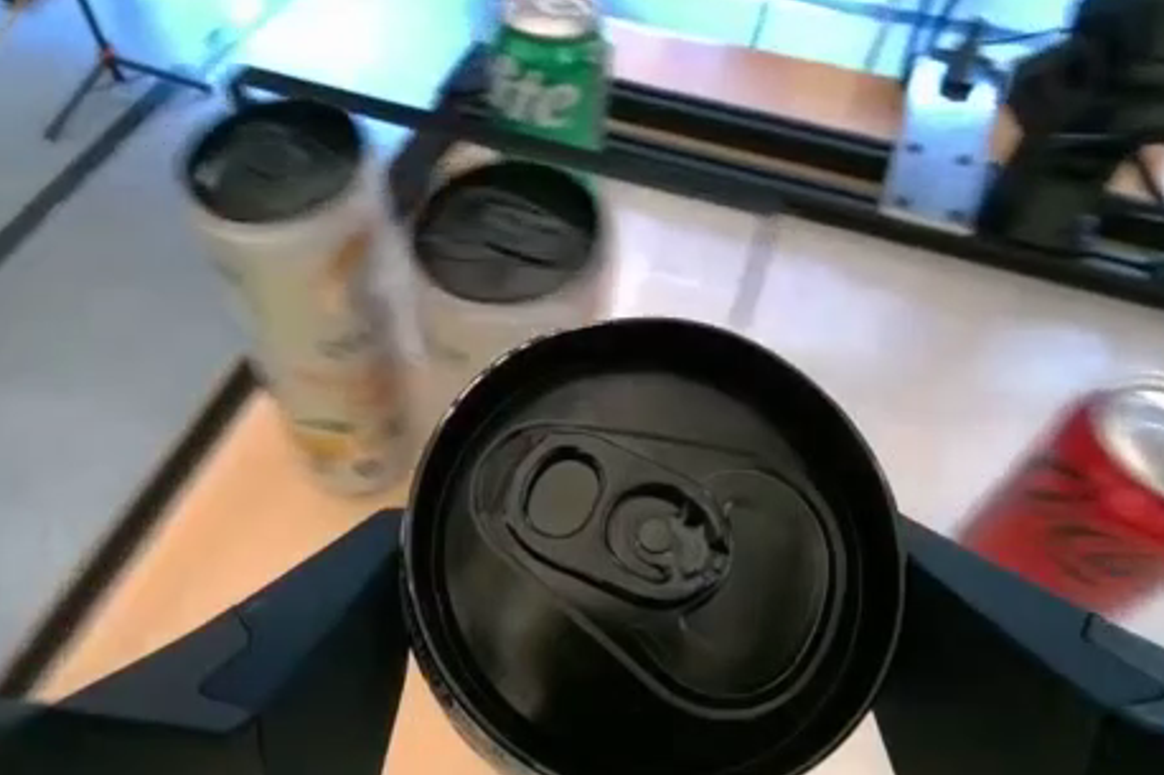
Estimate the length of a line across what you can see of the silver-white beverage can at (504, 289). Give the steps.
Real size ~ 4.8 cm
Edges: (417, 293), (605, 285)
Size in pixels = sqrt((605 - 417)**2 + (293 - 285)**2) = 188 px
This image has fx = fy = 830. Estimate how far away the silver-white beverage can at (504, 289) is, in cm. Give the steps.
Distance = focal length * real size / size in pixels = 830 * 4.8 / 188 = 21.2 cm
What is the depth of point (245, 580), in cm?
32.6
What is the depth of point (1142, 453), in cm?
27.0
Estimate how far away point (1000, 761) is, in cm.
6.6
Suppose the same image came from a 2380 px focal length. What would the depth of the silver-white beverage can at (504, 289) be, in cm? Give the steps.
Distance = focal length * real size / size in pixels = 2380 * 4.8 / 188 = 60.8 cm
